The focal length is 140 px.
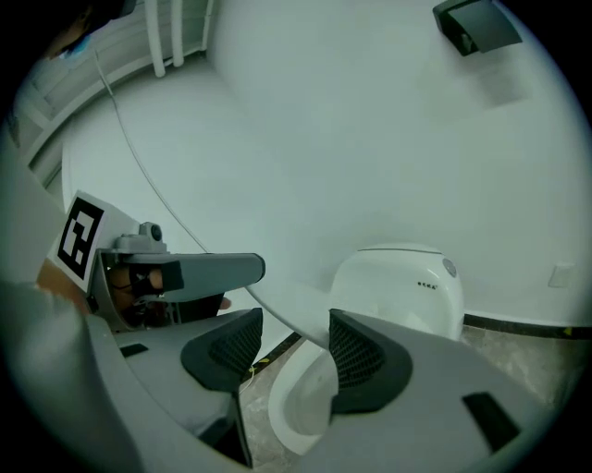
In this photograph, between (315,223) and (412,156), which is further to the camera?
(315,223)

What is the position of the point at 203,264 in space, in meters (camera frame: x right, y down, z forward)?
(-0.068, 0.020, 0.090)

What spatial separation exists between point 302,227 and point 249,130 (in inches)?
32.94

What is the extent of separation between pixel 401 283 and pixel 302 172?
2.464ft

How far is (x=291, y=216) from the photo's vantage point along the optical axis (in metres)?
0.978

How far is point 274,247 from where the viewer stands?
91.6 centimetres

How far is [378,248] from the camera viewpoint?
0.363 m

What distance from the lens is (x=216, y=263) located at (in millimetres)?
96

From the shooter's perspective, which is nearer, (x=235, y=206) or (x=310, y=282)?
(x=235, y=206)

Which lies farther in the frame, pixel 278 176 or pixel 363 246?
pixel 278 176

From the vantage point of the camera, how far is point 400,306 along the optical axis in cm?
31.5

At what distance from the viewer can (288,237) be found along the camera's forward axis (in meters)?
0.962

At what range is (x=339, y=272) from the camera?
1.589 ft

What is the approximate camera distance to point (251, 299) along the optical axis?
0.831m

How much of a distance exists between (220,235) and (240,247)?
0.143 meters

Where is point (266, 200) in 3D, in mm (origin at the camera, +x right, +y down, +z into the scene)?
(-195, -247, 906)

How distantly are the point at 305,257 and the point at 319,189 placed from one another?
1.607 feet

